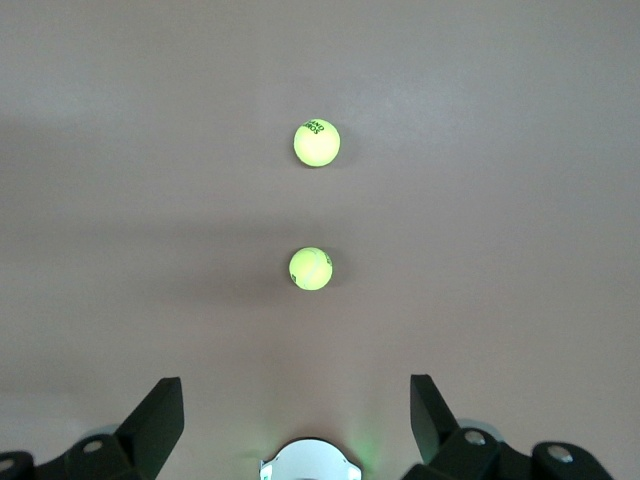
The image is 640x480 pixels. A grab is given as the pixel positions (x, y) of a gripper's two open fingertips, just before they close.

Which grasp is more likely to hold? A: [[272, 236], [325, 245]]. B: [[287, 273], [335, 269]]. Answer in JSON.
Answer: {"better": "B", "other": "slips"}

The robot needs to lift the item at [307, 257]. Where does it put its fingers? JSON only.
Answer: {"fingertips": [[284, 261], [337, 272]]}

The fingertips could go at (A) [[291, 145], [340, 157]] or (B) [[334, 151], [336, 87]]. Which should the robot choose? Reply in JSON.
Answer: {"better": "A", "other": "finger_hits_object"}

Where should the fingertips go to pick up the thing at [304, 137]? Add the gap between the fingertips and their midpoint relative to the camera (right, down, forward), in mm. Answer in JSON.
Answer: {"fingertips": [[300, 168], [334, 119]], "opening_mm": 87, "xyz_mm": [-7, -145, 573]}

